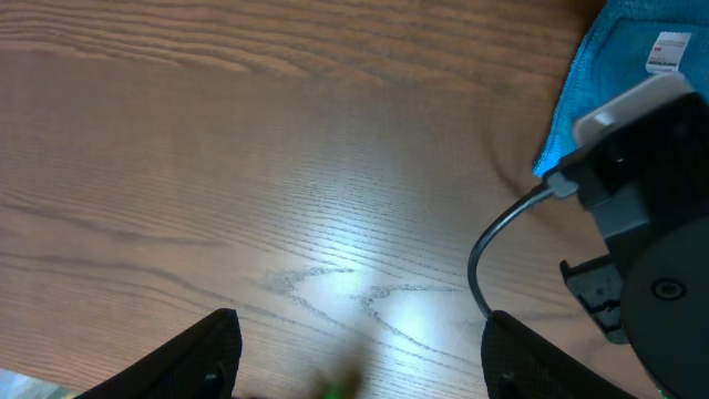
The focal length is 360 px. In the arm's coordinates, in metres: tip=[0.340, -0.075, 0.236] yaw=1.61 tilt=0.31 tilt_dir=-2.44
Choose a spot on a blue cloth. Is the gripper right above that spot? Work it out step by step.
Blue cloth: at (606, 71)
Spot straight below the gripper: (408, 182)
Offset right in the picture ≈ 0.148 m
Offset up in the picture ≈ 0.095 m
Picture right, in the arm's axes = (cos(yaw), sin(yaw)) = (cos(1.61), sin(1.61)) = (-0.039, 0.999)
Picture up, in the arm's axes = (-sin(yaw), cos(yaw)) = (-0.999, -0.039)
Move = offset right × picture right + offset up × picture up = 0.148 × (-0.039, 0.999) + 0.095 × (-0.999, -0.039) = (-0.101, 0.144) m
Goal = tip + move = (0.340, -0.075) + (-0.101, 0.144) = (0.239, 0.069) m
Length of the move = √((-0.101)² + 0.144²) = 0.176 m
Lined up (within 0.02 m)? 0.176 ≥ 0.02, so no
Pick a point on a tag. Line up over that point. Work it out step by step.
Tag: at (672, 40)
Spot straight below the gripper: (408, 182)
Offset right in the picture ≈ 0.186 m
Offset up in the picture ≈ 0.115 m
Picture right, in the arm's axes = (cos(yaw), sin(yaw)) = (cos(1.61), sin(1.61)) = (-0.039, 0.999)
Picture up, in the arm's axes = (-sin(yaw), cos(yaw)) = (-0.999, -0.039)
Move = offset right × picture right + offset up × picture up = 0.186 × (-0.039, 0.999) + 0.115 × (-0.999, -0.039) = (-0.122, 0.181) m
Goal = tip + move = (0.340, -0.075) + (-0.122, 0.181) = (0.218, 0.106) m
Length of the move = √((-0.122)² + 0.181²) = 0.218 m
Lined up before the move (within 0.02 m)? 0.218 ≥ 0.02, so no
